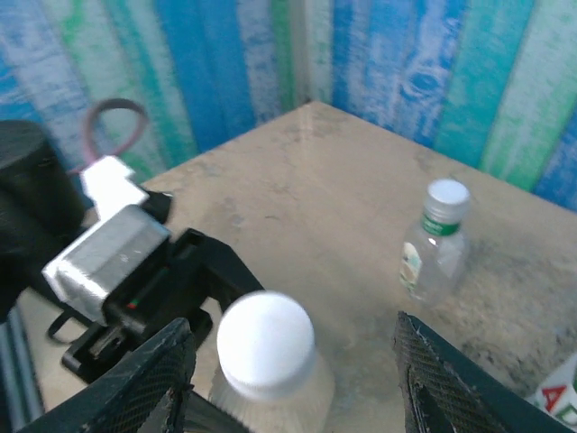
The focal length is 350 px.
Input: Give your best guess for how wide the white cap at <265, 337> is.
Output: That'd be about 0.038 metres.
Input: I'm trying to figure out if the label at <411, 262> or the white cap at <265, 337> is closer to the camera. Which?
Output: Should be the white cap.
Input: If you measured straight from the white cap at <265, 337> to the label at <411, 262> with a ruler, what would you get?
Output: That's roughly 0.306 metres.
